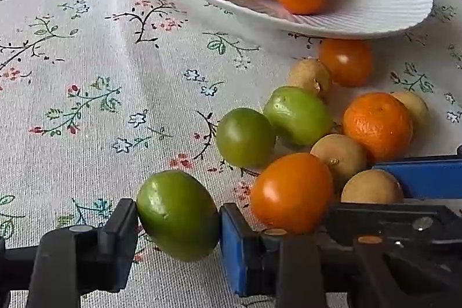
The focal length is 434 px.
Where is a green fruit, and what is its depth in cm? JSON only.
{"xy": [178, 215], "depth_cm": 14.1}
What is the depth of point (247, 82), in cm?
23.0
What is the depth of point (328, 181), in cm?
16.1
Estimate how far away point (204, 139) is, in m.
0.201
